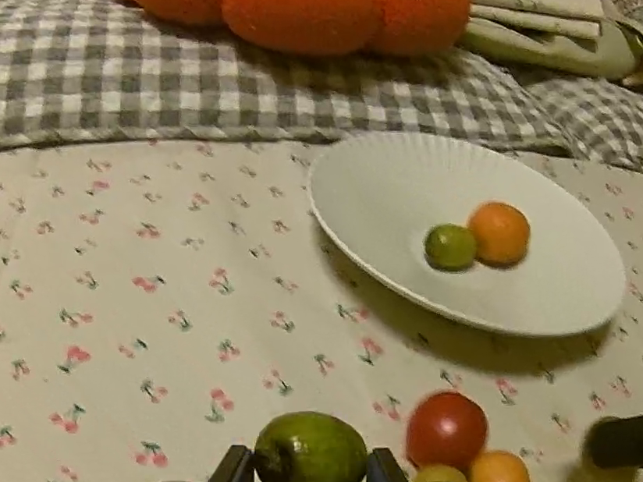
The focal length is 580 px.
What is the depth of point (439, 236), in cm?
35.0
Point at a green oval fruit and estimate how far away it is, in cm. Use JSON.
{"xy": [313, 457], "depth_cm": 14.1}
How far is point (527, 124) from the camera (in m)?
0.501
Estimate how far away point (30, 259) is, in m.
0.314
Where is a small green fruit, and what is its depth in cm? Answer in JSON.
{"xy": [449, 246], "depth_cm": 35.0}
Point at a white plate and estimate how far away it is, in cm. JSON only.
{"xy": [381, 190], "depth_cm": 38.7}
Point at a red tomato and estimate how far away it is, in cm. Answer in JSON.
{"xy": [445, 426], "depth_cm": 24.3}
